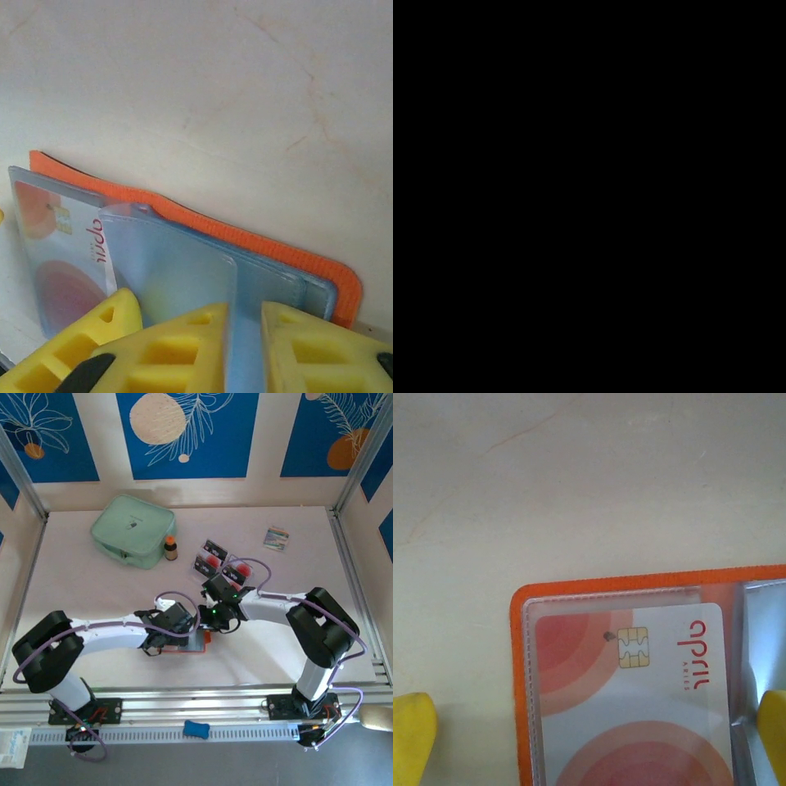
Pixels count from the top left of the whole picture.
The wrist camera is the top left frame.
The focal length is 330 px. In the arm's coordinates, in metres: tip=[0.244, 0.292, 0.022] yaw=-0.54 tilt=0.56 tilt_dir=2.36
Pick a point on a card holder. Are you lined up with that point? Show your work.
Card holder: at (227, 230)
Where the gripper would land: (251, 312)
Gap right in the image ≈ -0.011 m
Gap up in the image ≈ 0.022 m
Image right, in the arm's axes = (cos(yaw), sin(yaw)) = (cos(-0.54), sin(-0.54)) = (0.858, -0.514)
Image up, in the arm's axes = (-sin(yaw), cos(yaw)) = (0.514, 0.858)
Move = gap right · image right + gap up · image up = -0.011 · (0.858, -0.514) + 0.022 · (0.514, 0.858) = (0.002, 0.025) m
Goal = tip + move = (0.244, 0.292) + (0.002, 0.025) = (0.246, 0.317) m
Distance to move = √(0.002² + 0.025²) = 0.025 m
Lined up (within 0.02 m)? 0.025 ≥ 0.02, so no
